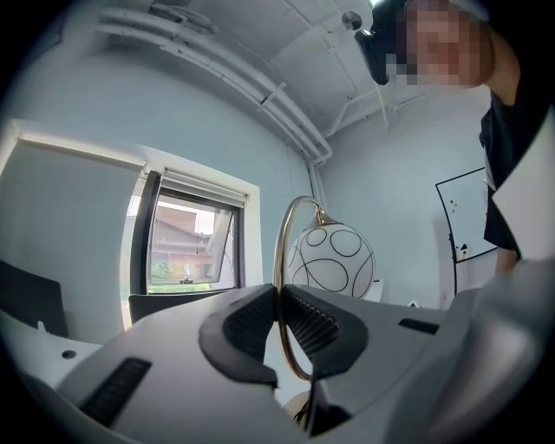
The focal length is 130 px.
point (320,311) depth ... 0.062 metres.
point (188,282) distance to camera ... 1.015 metres.
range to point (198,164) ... 0.719 metres.
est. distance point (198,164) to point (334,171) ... 2.141 metres.
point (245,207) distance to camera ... 1.182 metres.
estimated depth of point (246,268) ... 1.032 metres.
